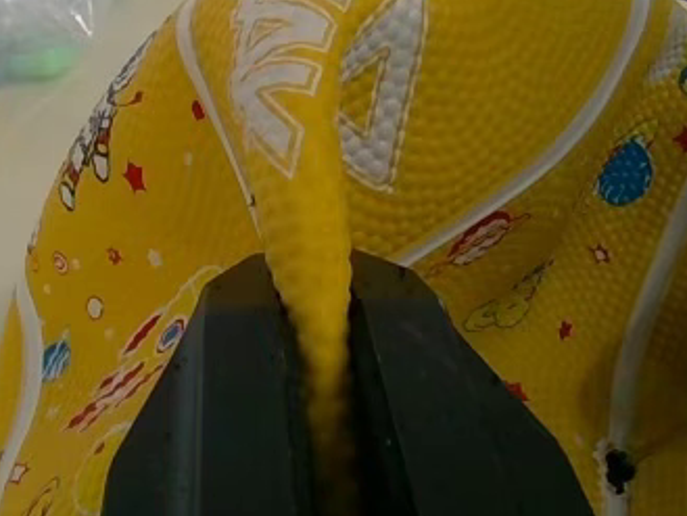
**Question:** Quick one: how much further out is the spot at (x=397, y=76) than the spot at (x=243, y=335) (centimetres)? A rough figure will do. Answer in a sentence.
**Answer:** The spot at (x=397, y=76) sits deeper in the scene than the spot at (x=243, y=335), by 4 cm.

**Question:** Quick one: how much further out is the spot at (x=596, y=297) than the spot at (x=483, y=97) (centimetres)? A rough figure will do. Answer in a sentence.
**Answer:** The spot at (x=596, y=297) sits deeper in the scene than the spot at (x=483, y=97), by 3 cm.

**Question:** Quick one: how much further out is the spot at (x=449, y=289) than the spot at (x=353, y=15) (centimetres)? A rough figure will do. Answer in a sentence.
**Answer:** The spot at (x=449, y=289) sits deeper in the scene than the spot at (x=353, y=15), by 3 cm.

**Question:** More than 20 cm between the camera and the spot at (x=356, y=201)?
**Answer:** no

**Question:** How long would a straight line from the spot at (x=397, y=76) to the spot at (x=243, y=335) be (centimetres)? A rough figure will do. Answer in a sentence.
**Answer:** In the real scene, the spot at (x=397, y=76) and the spot at (x=243, y=335) are separated by 5 cm, point to point.

**Question:** Tell me the distance between the spot at (x=356, y=201) and the spot at (x=353, y=15). (in centimetres) A rough figure will do. Answer in a sentence.
**Answer:** The spot at (x=353, y=15) lies at a distance from the spot at (x=356, y=201) of about 2 cm.

**Question:** Distance of the spot at (x=449, y=289) relative to the spot at (x=483, y=97) (centimetres)? A rough figure will do. Answer in a sentence.
**Answer:** Measured in 3D, the distance from the spot at (x=483, y=97) to the spot at (x=449, y=289) is 3 cm.

